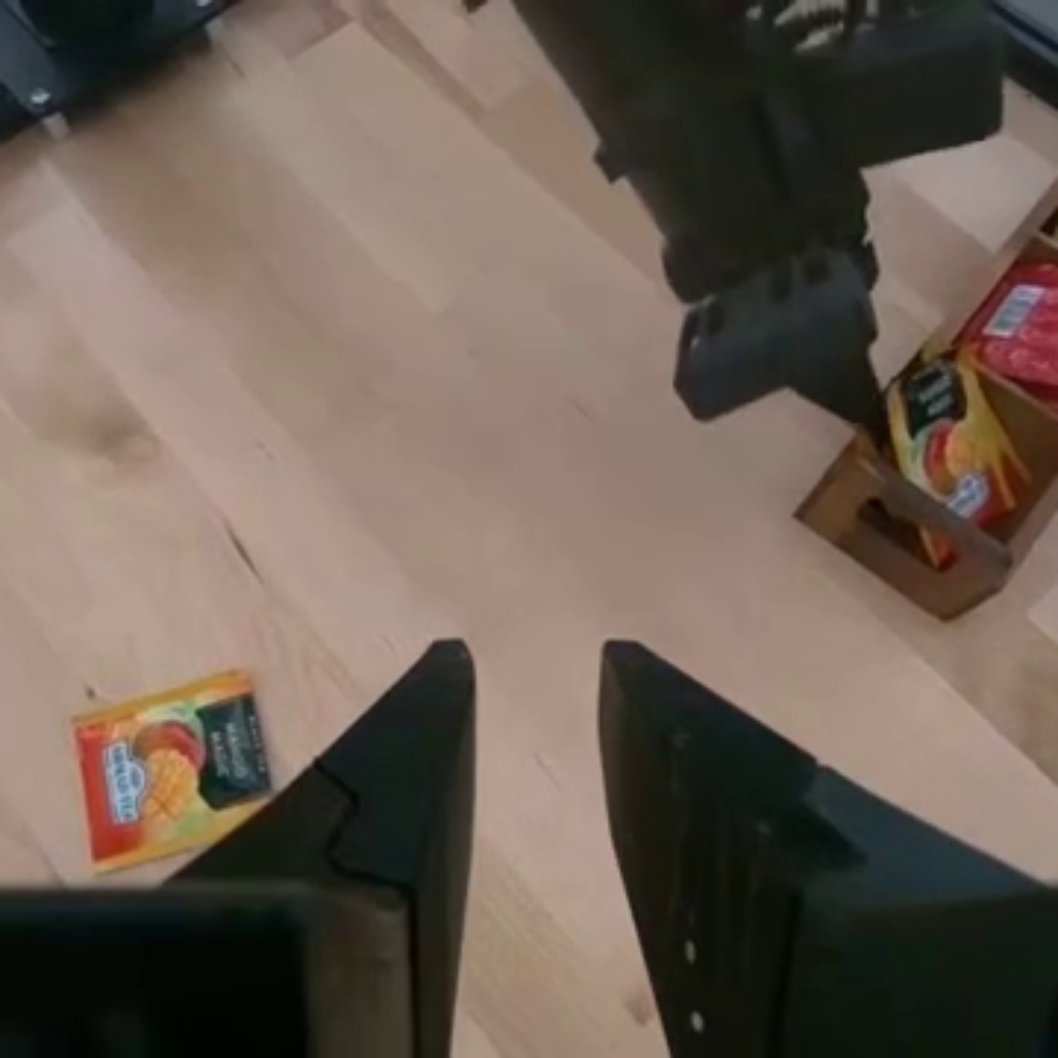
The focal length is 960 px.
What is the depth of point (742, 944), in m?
0.07
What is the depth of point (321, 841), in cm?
6.2
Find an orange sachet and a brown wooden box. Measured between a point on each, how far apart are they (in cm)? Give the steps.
Orange sachet: at (166, 771), depth ≈ 39.3 cm
Brown wooden box: at (997, 442), depth ≈ 40.6 cm
Difference in the image plane ≈ 37.6 cm
Depth difference = 40.6 − 39.3 = 1.3 cm
Straight-line distance = √(difference in the image plane² + depth difference²) = √(37.6² + 1.3²) = 37.6 cm
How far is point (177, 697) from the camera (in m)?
0.40
